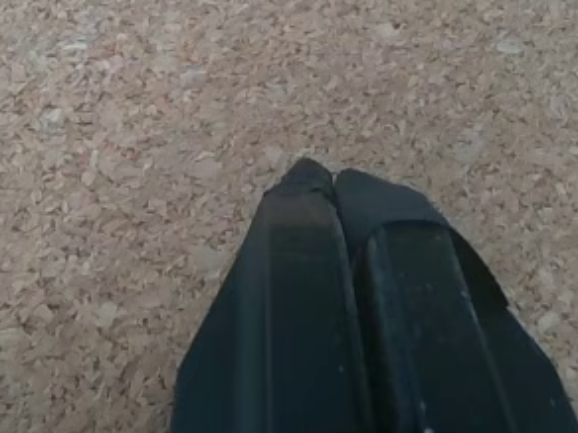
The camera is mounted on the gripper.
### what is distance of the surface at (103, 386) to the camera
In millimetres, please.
96 millimeters

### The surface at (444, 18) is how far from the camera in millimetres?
126 millimeters

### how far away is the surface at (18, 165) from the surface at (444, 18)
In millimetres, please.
71 millimeters

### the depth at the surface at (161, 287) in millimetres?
102 millimeters

